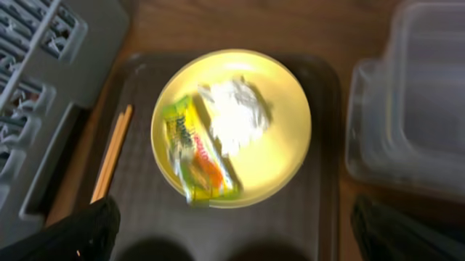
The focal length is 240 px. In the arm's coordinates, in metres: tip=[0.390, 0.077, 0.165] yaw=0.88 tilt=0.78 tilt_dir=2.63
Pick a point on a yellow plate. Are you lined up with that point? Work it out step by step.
Yellow plate: at (267, 162)
Where the gripper would land if lowered vertically: (258, 213)
Gap right in the image ≈ 0.012 m
Gap up in the image ≈ 0.055 m
Image right, in the arm's axes = (cos(yaw), sin(yaw)) = (cos(0.88), sin(0.88)) = (0.637, 0.771)
Image up, in the arm's axes = (-sin(yaw), cos(yaw)) = (-0.771, 0.637)
Move = gap right × image right + gap up × image up = 0.012 × (0.637, 0.771) + 0.055 × (-0.771, 0.637) = (-0.035, 0.044) m
Target = tip + move = (0.390, 0.077) + (-0.035, 0.044) = (0.355, 0.121) m
Length of the move = √((-0.035)² + 0.044²) = 0.056 m
Lined up (within 0.02 m)? 0.056 ≥ 0.02, so no
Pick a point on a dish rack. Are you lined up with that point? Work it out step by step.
Dish rack: at (62, 35)
Where the gripper would land if lowered vertically: (258, 213)
Gap right in the image ≈ -0.222 m
Gap up in the image ≈ 0.202 m
Image right, in the arm's axes = (cos(yaw), sin(yaw)) = (cos(0.88), sin(0.88)) = (0.637, 0.771)
Image up, in the arm's axes = (-sin(yaw), cos(yaw)) = (-0.771, 0.637)
Move = gap right × image right + gap up × image up = -0.222 × (0.637, 0.771) + 0.202 × (-0.771, 0.637) = (-0.297, -0.042) m
Target = tip + move = (0.390, 0.077) + (-0.297, -0.042) = (0.093, 0.035) m
Length of the move = √((-0.297)² + (-0.042)²) = 0.300 m
Lined up (within 0.02 m)? 0.300 ≥ 0.02, so no
